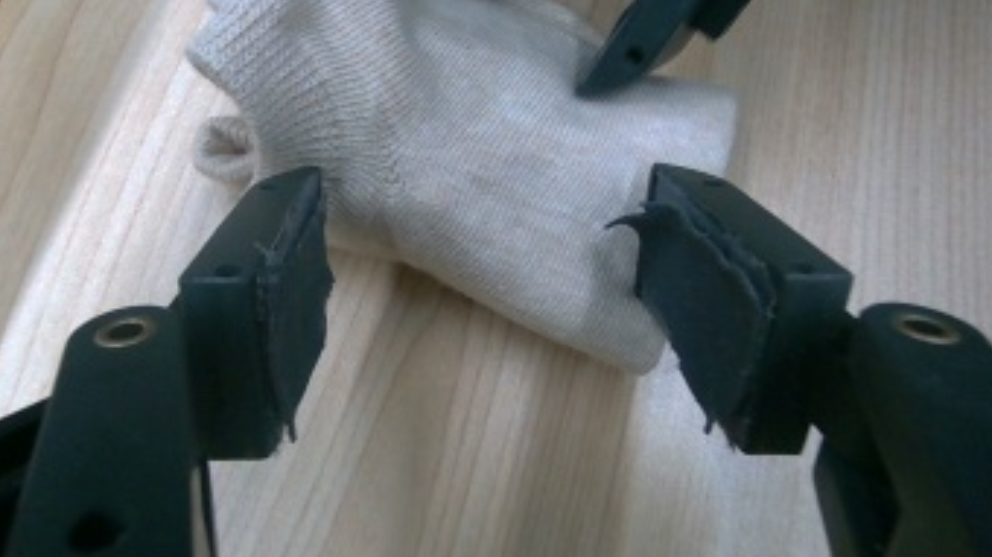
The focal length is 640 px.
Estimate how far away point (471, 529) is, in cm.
10.8
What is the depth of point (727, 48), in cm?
13.8
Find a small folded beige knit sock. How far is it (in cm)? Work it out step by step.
Location: (465, 150)
Edge pixels: (212, 7), (623, 215)
Size in the image = sqrt((623 - 212)^2 + (215 - 7)^2) = 461 px
Actual size ≈ 6.2 cm
Depth = focal length * actual size / size in the image = 640 * 6.2 / 461 = 8.6 cm
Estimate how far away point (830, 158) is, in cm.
12.8
